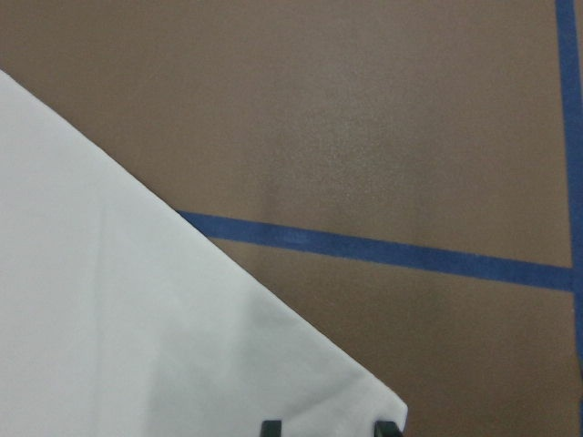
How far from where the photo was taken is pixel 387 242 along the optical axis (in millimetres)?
179

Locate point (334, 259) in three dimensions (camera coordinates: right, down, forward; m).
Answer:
(0.018, 0.018, 0.177)

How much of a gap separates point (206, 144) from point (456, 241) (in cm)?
12.0

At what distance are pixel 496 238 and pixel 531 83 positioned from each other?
0.278ft

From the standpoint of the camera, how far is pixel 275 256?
0.178 meters

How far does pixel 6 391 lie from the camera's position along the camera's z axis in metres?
0.160

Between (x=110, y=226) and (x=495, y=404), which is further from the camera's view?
(x=110, y=226)

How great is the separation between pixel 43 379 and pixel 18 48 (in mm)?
169

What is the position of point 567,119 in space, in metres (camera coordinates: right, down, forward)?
(0.129, -0.046, 0.197)

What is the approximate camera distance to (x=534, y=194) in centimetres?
18.5

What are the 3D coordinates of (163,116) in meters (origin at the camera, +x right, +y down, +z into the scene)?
(-0.062, -0.049, 0.203)

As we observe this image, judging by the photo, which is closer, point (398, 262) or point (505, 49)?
point (398, 262)

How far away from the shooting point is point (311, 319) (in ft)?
0.551

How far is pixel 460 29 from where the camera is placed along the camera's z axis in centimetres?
21.8

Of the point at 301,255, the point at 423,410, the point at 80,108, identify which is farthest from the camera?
the point at 80,108

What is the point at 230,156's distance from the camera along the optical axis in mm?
195

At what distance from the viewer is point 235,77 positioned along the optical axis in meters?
0.211

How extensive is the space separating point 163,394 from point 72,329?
46 mm

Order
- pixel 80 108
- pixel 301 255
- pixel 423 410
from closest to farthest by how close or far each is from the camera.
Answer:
pixel 423 410 < pixel 301 255 < pixel 80 108

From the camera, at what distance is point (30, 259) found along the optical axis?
0.587ft

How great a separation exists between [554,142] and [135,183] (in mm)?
193

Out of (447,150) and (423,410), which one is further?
(447,150)

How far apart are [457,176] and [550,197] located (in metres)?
0.040
